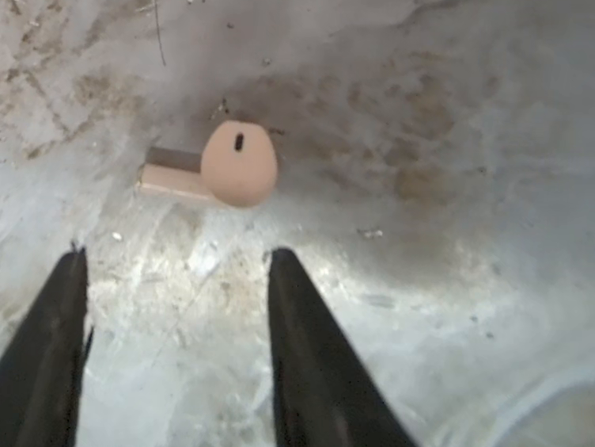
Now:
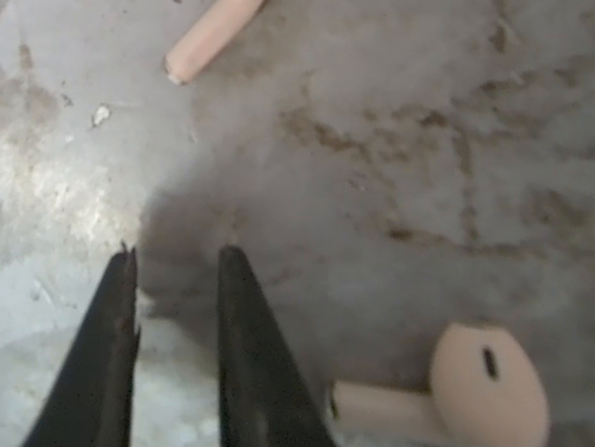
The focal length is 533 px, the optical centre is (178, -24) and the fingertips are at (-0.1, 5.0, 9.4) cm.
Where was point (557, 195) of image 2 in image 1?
[88, 77]
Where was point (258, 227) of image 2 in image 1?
out of view
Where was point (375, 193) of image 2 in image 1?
[10, 137]
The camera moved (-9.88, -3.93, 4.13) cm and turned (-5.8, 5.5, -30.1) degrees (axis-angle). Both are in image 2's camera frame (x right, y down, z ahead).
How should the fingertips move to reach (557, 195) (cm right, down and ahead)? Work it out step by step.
Match in image 1: (88, 77)
Lens distortion: small
Without the rotation = (88, 77) rotated by (5.8, -5.5, 30.1) degrees = (12, -46)
Disparity in x = 12 - 557 = -545 px
Pixels from centre = 12 - 178 = -166 px
Depth = (focal length × move right - pixels from centre × move ahead) / disparity = (533 × (-9.88) - (-166) × 4.13) / (-545) = (-5266.04 - (-685.58)) / (-545) = -4580.46 / (-545) = 8.4 cm
Right of the camera ≈ 6.0 cm
Down from the camera ≈ 3.2 cm
Offset = (right, down, depth) - fingertips = (6.0, 3.2, 8.4) - (-0.1, 5.0, 9.4) = (6.1, -1.8, -1.0) cm
Between the fingers? no
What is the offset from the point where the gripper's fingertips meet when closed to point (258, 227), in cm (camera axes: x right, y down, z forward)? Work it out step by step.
Match in image 1: out of view, so can't triangulate
Depth ≈ 9.6 cm
Right of the camera ≈ 1.4 cm
Down from the camera ≈ 4.2 cm
Offset = (right, down, depth) - fingertips = (1.4, 4.2, 9.6) - (-0.1, 5.0, 9.4) = (1.5, -0.8, 0.2) cm
Between the fingers? yes
